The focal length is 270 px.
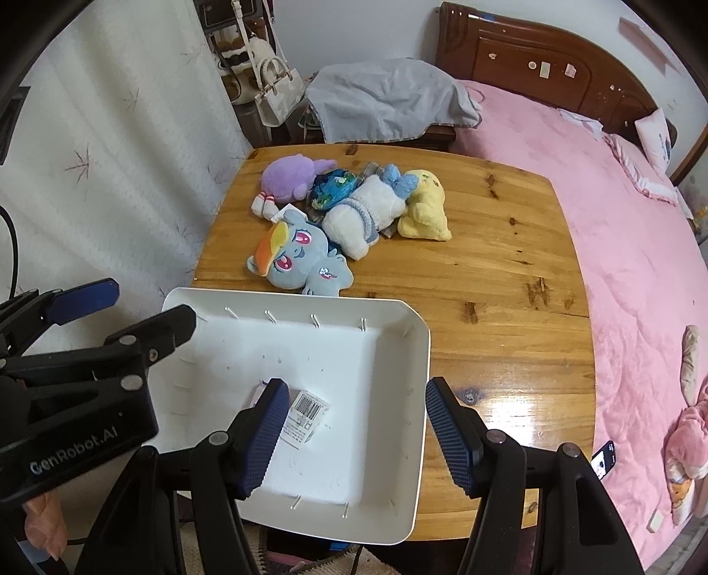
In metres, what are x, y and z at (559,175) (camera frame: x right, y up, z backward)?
(0.608, 0.405, -0.577)

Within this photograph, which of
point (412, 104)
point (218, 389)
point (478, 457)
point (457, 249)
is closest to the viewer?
point (478, 457)

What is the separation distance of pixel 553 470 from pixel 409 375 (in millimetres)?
238

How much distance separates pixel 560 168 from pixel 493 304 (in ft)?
2.215

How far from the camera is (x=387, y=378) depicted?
0.317m

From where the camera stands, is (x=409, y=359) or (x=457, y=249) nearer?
(x=409, y=359)

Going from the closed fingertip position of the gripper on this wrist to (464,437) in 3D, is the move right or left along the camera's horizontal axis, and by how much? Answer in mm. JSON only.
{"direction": "right", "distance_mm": 36}

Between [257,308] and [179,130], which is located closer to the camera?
[257,308]

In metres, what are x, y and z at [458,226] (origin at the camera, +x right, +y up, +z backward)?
(0.158, 0.131, -0.390)

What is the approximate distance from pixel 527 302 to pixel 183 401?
50.1 centimetres

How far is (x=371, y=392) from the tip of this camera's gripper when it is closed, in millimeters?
196

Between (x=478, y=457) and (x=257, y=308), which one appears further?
(x=257, y=308)

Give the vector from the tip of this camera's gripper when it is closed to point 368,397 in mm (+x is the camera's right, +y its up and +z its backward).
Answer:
(13, -66, -184)

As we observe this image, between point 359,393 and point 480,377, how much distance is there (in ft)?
0.507

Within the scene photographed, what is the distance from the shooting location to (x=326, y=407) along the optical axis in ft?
0.970

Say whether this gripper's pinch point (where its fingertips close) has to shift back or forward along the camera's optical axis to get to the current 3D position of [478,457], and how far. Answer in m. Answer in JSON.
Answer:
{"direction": "back", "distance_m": 0.055}

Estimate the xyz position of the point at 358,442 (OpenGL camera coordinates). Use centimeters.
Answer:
(0.2, -15.5, -29.6)

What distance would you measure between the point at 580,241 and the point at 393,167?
1.773 feet

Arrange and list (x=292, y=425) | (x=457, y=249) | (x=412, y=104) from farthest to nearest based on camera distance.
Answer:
(x=412, y=104) > (x=457, y=249) > (x=292, y=425)

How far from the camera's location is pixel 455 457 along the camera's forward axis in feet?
0.274

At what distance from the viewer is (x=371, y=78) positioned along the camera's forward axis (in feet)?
2.106

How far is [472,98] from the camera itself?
67.7cm

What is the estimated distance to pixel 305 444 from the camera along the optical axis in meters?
0.298

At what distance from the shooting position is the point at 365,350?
331mm

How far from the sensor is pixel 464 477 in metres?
0.074

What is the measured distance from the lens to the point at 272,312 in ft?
1.058

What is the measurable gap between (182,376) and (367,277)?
0.285 metres
